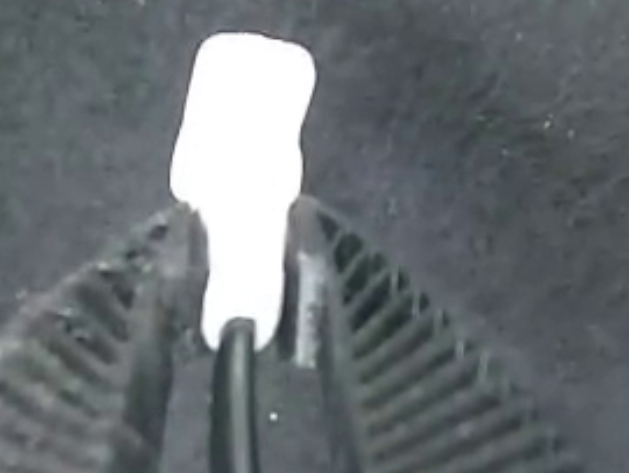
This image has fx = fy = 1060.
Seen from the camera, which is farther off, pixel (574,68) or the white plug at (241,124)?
pixel (574,68)
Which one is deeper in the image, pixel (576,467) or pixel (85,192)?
pixel (85,192)
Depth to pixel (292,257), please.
0.13 metres
